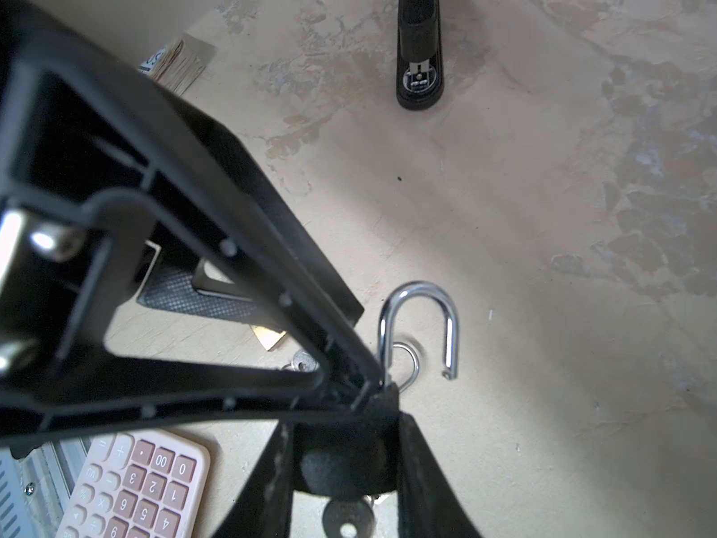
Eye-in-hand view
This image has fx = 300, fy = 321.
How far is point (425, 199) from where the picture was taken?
About 251 mm from the camera.
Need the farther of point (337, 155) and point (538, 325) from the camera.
Point (337, 155) sits farther back.
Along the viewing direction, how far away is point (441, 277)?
Point (441, 277) sits about 234 mm away.
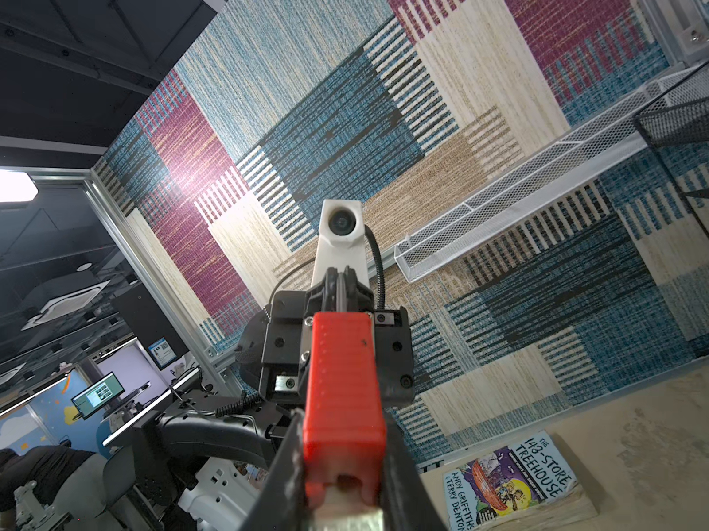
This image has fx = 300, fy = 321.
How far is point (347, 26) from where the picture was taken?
About 522 mm from the camera.
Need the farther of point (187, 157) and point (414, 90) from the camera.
Point (187, 157) sits farther back.
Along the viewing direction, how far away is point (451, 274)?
Point (451, 274) sits about 597 mm away.
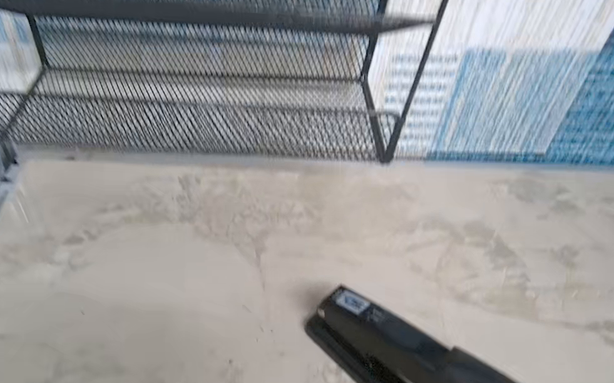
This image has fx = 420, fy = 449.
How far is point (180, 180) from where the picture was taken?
About 425 mm from the camera.
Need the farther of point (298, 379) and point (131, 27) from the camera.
Point (131, 27) sits farther back.
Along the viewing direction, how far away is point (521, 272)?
Point (521, 272) sits about 396 mm away.
